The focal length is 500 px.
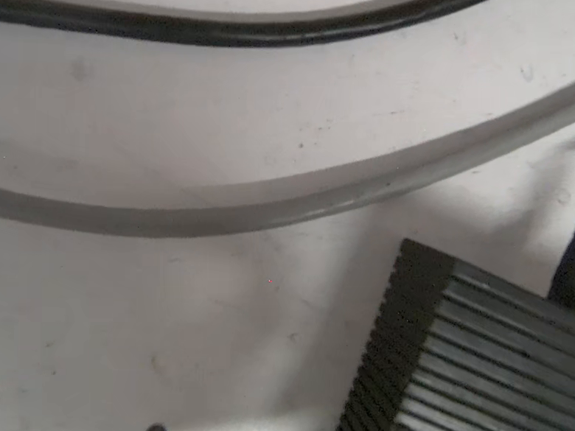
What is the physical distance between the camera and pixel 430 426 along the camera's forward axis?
0.11 m

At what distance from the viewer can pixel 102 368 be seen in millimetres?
125

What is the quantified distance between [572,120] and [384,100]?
0.06 m

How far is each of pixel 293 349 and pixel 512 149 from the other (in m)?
0.08

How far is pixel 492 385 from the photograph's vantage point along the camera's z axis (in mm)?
111

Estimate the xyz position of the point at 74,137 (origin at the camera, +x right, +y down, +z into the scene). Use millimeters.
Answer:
(-53, -18, 120)

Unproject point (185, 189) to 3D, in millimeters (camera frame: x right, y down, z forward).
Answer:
(-26, -7, 125)

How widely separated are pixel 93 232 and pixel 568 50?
13.7 cm

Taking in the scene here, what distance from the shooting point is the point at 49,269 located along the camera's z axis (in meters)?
0.12

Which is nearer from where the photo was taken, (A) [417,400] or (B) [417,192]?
(A) [417,400]

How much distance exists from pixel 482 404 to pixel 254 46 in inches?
3.69

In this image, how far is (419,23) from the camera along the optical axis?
0.433 ft

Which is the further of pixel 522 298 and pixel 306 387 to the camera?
pixel 306 387

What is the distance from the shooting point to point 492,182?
0.14 m

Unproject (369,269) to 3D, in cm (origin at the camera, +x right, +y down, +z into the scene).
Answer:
(2.1, 1.3, 13.4)

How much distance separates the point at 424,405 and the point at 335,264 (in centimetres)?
3.8

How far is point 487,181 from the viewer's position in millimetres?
137

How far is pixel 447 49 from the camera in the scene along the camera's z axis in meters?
0.13

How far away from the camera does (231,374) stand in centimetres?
13.0

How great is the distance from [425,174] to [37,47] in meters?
0.10
